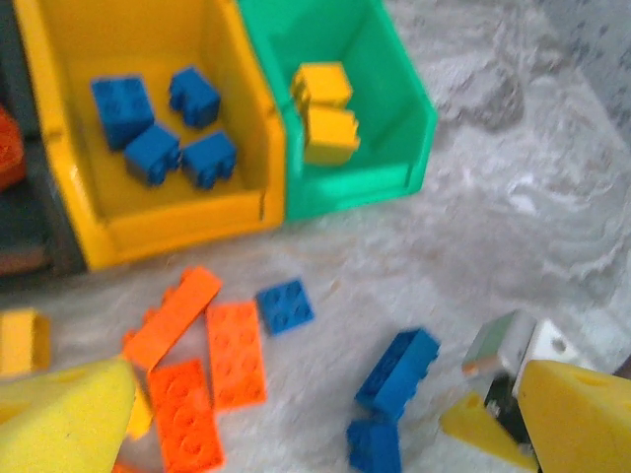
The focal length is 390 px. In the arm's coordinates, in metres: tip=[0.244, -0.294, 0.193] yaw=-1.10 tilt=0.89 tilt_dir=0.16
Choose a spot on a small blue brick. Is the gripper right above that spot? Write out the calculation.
Small blue brick: at (283, 303)
Where the gripper would land: (233, 388)
Error right in the image ≈ 0.029 m
Error up in the image ≈ 0.053 m
Image right, in the arm's axes = (cos(yaw), sin(yaw)) = (cos(-1.10), sin(-1.10)) = (0.454, -0.891)
Image up, in the arm's axes = (-sin(yaw), cos(yaw)) = (0.891, 0.454)
Move = error right × image right + error up × image up = 0.029 × (0.454, -0.891) + 0.053 × (0.891, 0.454) = (0.060, -0.002) m
Goal = tip + move = (0.244, -0.294) + (0.060, -0.002) = (0.304, -0.296) m
Distance to move = √(0.060² + (-0.002)²) = 0.060 m
Lined up (within 0.02 m)? 0.060 ≥ 0.02, so no
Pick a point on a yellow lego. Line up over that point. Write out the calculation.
Yellow lego: at (25, 329)
Where the gripper would land: (233, 388)
Error right in the image ≈ -0.110 m
Error up in the image ≈ 0.027 m
Image right, in the arm's axes = (cos(yaw), sin(yaw)) = (cos(-1.10), sin(-1.10)) = (0.454, -0.891)
Image up, in the arm's axes = (-sin(yaw), cos(yaw)) = (0.891, 0.454)
Move = error right × image right + error up × image up = -0.110 × (0.454, -0.891) + 0.027 × (0.891, 0.454) = (-0.026, 0.110) m
Goal = tip + move = (0.244, -0.294) + (-0.026, 0.110) = (0.218, -0.184) m
Distance to move = √((-0.026)² + 0.110²) = 0.113 m
Lined up before moving (within 0.02 m)? 0.113 ≥ 0.02, so no
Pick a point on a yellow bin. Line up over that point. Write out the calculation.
Yellow bin: at (77, 39)
Where the gripper would land: (233, 388)
Error right in the image ≈ -0.129 m
Error up in the image ≈ 0.226 m
Image right, in the arm's axes = (cos(yaw), sin(yaw)) = (cos(-1.10), sin(-1.10)) = (0.454, -0.891)
Image up, in the arm's axes = (-sin(yaw), cos(yaw)) = (0.891, 0.454)
Move = error right × image right + error up × image up = -0.129 × (0.454, -0.891) + 0.226 × (0.891, 0.454) = (0.143, 0.218) m
Goal = tip + move = (0.244, -0.294) + (0.143, 0.218) = (0.387, -0.076) m
Distance to move = √(0.143² + 0.218²) = 0.261 m
Lined up before moving (within 0.02 m)? 0.261 ≥ 0.02, so no
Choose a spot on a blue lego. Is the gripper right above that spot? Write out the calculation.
Blue lego: at (125, 113)
Where the gripper would land: (233, 388)
Error right in the image ≈ -0.084 m
Error up in the image ≈ 0.159 m
Image right, in the arm's axes = (cos(yaw), sin(yaw)) = (cos(-1.10), sin(-1.10)) = (0.454, -0.891)
Image up, in the arm's axes = (-sin(yaw), cos(yaw)) = (0.891, 0.454)
Move = error right × image right + error up × image up = -0.084 × (0.454, -0.891) + 0.159 × (0.891, 0.454) = (0.104, 0.147) m
Goal = tip + move = (0.244, -0.294) + (0.104, 0.147) = (0.348, -0.147) m
Distance to move = √(0.104² + 0.147²) = 0.180 m
Lined up (within 0.02 m)? 0.180 ≥ 0.02, so no
